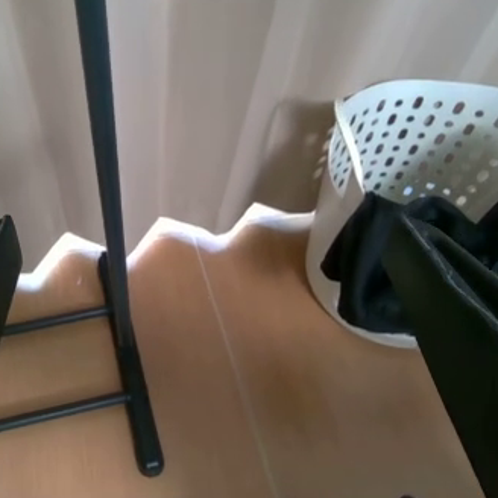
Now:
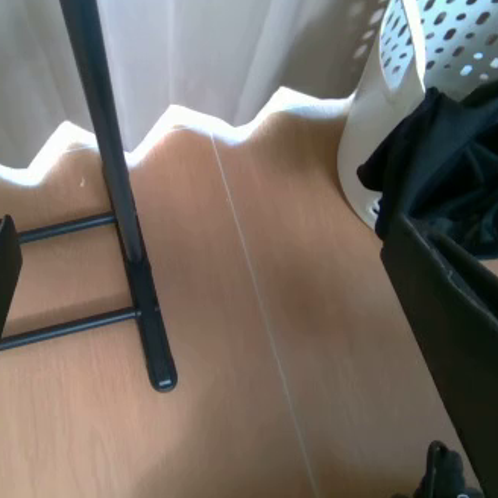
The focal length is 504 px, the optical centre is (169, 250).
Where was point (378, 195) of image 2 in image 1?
[339, 284]
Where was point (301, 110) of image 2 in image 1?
[272, 223]
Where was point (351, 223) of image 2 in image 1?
[321, 320]
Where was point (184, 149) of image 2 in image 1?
[171, 255]
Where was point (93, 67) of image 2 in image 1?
[105, 161]
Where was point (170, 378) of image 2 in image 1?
[158, 461]
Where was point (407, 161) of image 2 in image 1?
[356, 249]
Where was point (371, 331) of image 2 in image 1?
[346, 417]
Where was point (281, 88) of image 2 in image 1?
[254, 204]
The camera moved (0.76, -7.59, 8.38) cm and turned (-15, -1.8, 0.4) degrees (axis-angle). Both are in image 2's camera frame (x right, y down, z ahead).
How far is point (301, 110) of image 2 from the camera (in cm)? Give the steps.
In image 1: (272, 223)
Lens distortion: small
Without the rotation = (272, 223) rotated by (15, 1.8, -0.4) degrees = (294, 84)
Shift in y = 84 − 110 = -26 px
Pixels from centre = 84 − 250 = -166 px
Depth = (focal length × move down − pixels from centre × move ahead) ÷ shift = (504 × (-7.59) − (-166) × 8.38) ÷ (-26) = (-3825.36 − (-1391.08)) ÷ (-26) = -2434.28 ÷ (-26) = 93.6 cm
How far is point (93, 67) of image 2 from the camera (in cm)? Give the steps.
In image 1: (105, 161)
Lens distortion: small
Without the rotation = (105, 161) rotated by (15, 1.8, -0.4) degrees = (115, 16)
Shift in y = 16 − 67 = -51 px
Pixels from centre = 16 − 250 = -234 px
Depth = (focal length × move down − pixels from centre × move ahead) ÷ shift = (504 × (-7.59) − (-234) × 8.38) ÷ (-51) = (-3825.36 − (-1960.92)) ÷ (-51) = -1864.44 ÷ (-51) = 36.6 cm
